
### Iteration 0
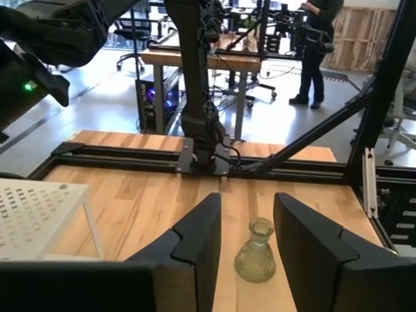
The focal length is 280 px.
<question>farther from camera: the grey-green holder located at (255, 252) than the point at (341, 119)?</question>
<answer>no</answer>

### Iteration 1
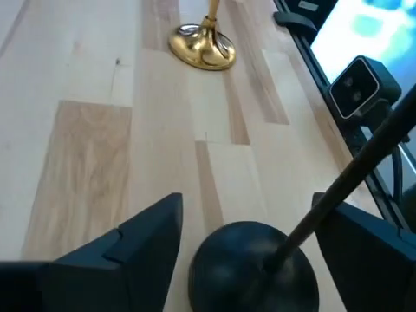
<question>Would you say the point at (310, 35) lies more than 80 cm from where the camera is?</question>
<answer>no</answer>
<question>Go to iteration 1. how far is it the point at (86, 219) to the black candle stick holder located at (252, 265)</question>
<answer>10 cm</answer>
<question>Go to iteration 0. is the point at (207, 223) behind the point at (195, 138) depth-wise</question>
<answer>no</answer>
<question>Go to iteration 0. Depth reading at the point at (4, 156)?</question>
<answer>235 cm</answer>
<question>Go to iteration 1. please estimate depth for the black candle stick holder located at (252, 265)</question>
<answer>15 cm</answer>
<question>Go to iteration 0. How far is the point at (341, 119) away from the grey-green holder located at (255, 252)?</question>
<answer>36 cm</answer>
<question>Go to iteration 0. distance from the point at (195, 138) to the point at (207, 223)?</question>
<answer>58 cm</answer>
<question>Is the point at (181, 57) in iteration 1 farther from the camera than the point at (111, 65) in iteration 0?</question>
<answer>no</answer>
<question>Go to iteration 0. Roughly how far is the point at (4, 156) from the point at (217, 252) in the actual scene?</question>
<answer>280 cm</answer>
